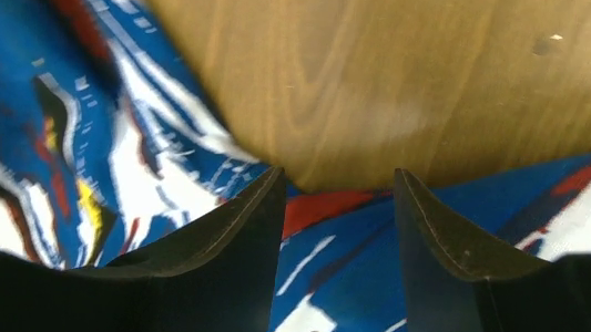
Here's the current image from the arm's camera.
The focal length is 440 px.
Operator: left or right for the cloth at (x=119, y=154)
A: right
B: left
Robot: B
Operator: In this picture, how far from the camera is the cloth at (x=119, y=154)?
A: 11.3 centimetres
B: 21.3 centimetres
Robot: B
